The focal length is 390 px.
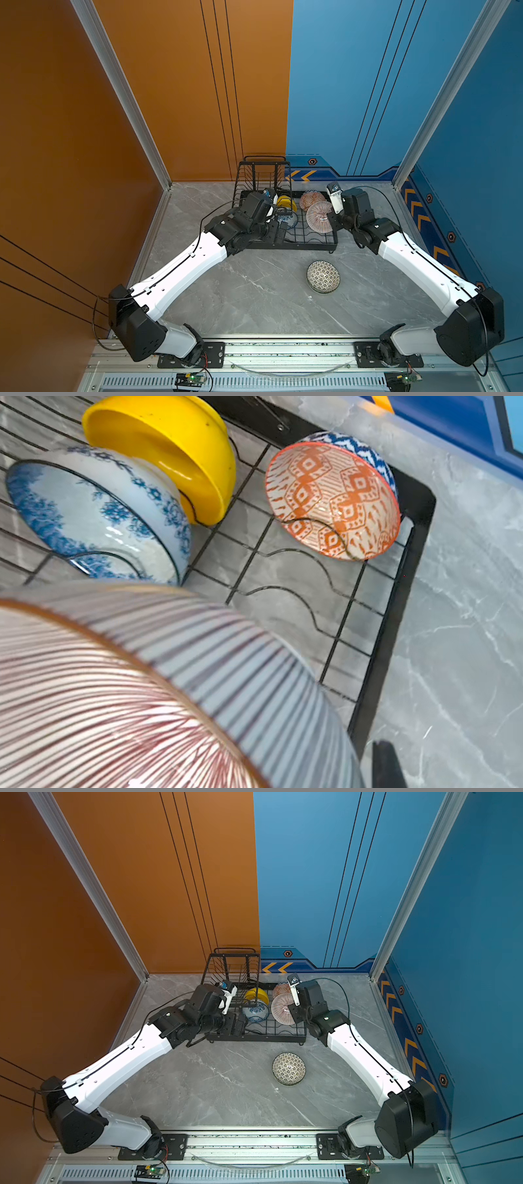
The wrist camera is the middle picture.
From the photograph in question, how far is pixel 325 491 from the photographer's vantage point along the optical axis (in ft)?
1.170

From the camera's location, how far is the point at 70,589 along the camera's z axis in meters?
0.084

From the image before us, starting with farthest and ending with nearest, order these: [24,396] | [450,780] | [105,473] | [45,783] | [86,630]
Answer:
[24,396] → [450,780] → [105,473] → [45,783] → [86,630]

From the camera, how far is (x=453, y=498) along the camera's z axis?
0.399 meters

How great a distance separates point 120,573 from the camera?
0.339 metres

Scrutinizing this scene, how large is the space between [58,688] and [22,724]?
0.44 inches

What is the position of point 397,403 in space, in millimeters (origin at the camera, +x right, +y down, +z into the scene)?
(168, -222, 446)

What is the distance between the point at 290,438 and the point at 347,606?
6.03 inches

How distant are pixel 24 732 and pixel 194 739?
0.043 m

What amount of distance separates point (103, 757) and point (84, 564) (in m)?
0.230

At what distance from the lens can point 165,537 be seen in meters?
0.260

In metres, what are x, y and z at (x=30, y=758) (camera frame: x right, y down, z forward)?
(-0.057, 0.039, 0.127)

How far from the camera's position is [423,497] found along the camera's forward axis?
32.3cm

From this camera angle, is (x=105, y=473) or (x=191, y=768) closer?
(x=191, y=768)

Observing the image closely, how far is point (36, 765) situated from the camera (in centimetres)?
12.8

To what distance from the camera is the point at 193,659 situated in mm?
70

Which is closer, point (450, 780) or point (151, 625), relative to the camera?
point (151, 625)

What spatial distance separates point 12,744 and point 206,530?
0.840 feet

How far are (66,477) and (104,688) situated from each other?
8.84 inches

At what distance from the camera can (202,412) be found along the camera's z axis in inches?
11.27

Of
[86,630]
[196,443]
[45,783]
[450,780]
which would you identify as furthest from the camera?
[450,780]

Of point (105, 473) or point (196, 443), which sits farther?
point (196, 443)

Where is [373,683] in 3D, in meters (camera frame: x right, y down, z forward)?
(0.081, 0.061, 0.278)
